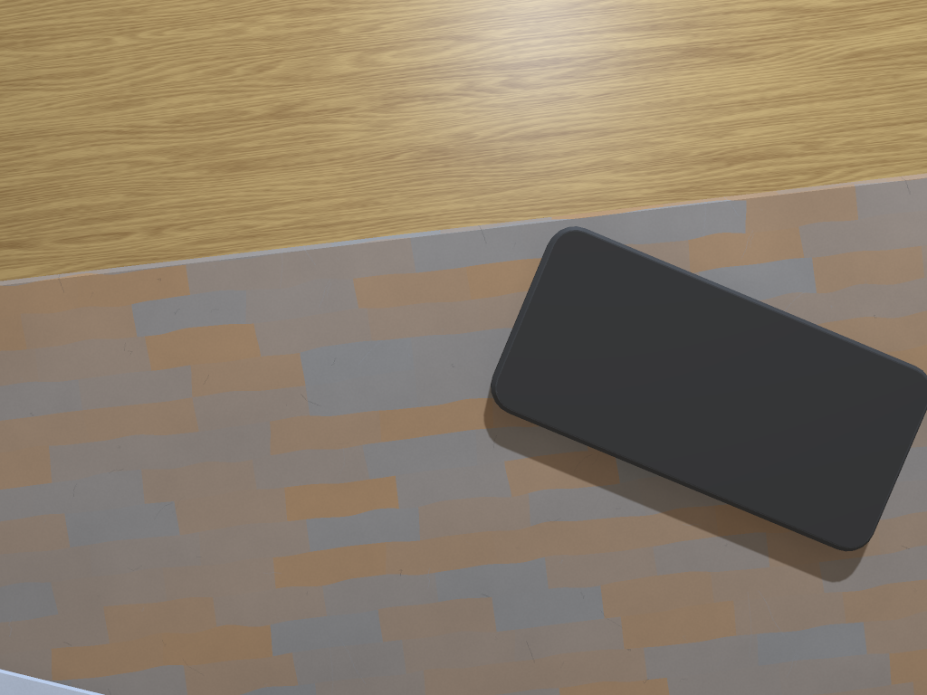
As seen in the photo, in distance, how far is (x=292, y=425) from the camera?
270 millimetres

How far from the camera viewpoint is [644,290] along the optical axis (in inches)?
10.25

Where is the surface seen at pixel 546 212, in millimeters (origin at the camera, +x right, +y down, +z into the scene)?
(126, -207, 1078)

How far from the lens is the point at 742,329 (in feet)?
0.855

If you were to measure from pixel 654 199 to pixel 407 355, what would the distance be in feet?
2.940

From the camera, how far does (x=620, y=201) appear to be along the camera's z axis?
107.7 cm

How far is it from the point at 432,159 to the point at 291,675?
0.904 metres

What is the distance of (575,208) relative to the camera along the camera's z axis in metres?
1.077

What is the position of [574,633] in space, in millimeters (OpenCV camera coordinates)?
(43, 110, 271)

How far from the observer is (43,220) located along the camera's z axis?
42.45 inches

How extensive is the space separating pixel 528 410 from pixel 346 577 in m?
0.095

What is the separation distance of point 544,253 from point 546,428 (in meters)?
0.065

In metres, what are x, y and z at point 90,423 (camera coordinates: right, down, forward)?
(-0.143, 0.029, 0.270)

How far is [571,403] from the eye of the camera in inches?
10.28

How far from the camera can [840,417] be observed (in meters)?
0.261

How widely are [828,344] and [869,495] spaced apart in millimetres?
58

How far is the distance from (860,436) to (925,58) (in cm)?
109.1

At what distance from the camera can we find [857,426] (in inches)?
10.29
